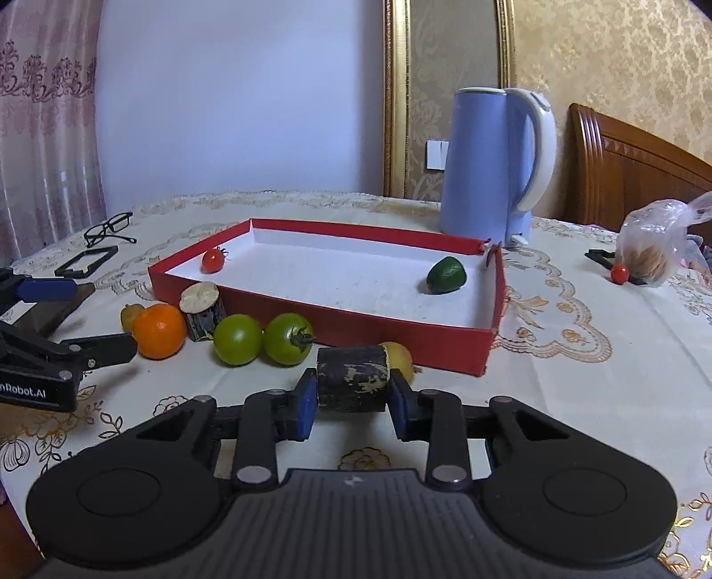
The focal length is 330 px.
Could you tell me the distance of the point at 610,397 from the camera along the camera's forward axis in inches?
6.69

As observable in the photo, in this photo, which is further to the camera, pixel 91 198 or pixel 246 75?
pixel 91 198

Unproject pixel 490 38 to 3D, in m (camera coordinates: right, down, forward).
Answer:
(0.425, -0.799, 0.727)

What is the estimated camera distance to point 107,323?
0.844ft

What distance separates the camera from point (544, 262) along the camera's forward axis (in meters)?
0.39

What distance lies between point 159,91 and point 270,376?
1.31m

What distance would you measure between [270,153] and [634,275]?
1.08 metres

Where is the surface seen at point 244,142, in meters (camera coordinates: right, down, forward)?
(-0.375, -0.542, 1.031)

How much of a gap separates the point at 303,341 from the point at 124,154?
139.8 cm

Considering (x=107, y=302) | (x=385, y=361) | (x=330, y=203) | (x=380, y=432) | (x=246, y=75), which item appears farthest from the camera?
(x=246, y=75)

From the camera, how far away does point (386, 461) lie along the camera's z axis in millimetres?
149

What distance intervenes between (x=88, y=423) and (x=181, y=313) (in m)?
0.11

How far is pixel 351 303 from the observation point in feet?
0.96

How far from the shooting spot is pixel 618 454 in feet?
0.16

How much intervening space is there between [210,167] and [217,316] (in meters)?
1.05

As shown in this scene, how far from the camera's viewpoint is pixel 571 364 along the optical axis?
0.681 ft

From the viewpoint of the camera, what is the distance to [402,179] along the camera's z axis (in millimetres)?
952

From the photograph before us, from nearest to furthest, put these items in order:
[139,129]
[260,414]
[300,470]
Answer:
1. [300,470]
2. [260,414]
3. [139,129]

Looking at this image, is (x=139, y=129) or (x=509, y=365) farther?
(x=139, y=129)

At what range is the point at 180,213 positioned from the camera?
661 mm

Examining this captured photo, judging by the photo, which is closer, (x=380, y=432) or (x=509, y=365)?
(x=380, y=432)

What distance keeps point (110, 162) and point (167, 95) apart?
0.41 metres

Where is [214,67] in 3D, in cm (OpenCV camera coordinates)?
(-49.3, -82.1, 90.5)
